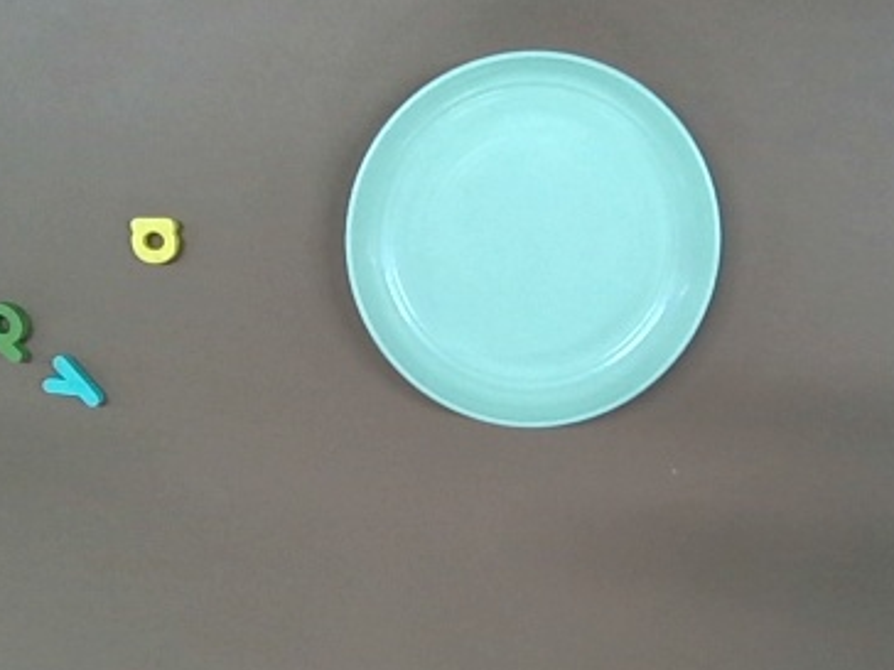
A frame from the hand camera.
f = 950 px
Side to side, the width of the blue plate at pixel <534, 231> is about 198 millimetres.
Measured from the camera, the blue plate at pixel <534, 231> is 521 millimetres away.
